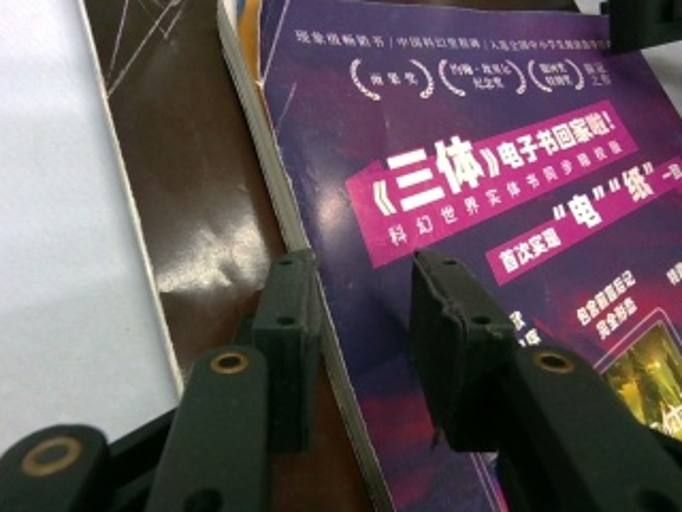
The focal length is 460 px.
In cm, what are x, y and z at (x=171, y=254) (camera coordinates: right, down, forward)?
(-3.9, 0.0, 10.4)

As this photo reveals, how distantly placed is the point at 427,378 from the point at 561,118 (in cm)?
12.9

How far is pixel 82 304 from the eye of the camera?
0.315 feet

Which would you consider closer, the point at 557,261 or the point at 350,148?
the point at 350,148

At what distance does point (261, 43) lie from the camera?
0.106m

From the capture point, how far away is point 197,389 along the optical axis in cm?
6.1

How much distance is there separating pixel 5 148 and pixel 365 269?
8.6 centimetres

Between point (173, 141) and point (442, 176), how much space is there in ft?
0.223

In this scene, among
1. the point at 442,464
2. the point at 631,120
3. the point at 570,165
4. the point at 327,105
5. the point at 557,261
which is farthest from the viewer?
the point at 631,120

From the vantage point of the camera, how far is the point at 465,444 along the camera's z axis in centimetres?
7.4

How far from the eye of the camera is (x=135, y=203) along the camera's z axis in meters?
0.104

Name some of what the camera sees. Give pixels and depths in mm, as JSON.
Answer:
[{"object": "dark book", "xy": [192, 161], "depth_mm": 100}]

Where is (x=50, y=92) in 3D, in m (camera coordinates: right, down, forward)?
(-0.071, -0.040, 0.109)

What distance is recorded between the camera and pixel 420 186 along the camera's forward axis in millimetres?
117

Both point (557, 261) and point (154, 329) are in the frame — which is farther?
point (557, 261)

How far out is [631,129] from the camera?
0.190 m

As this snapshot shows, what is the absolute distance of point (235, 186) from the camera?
9.9 centimetres

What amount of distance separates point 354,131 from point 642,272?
0.116 meters
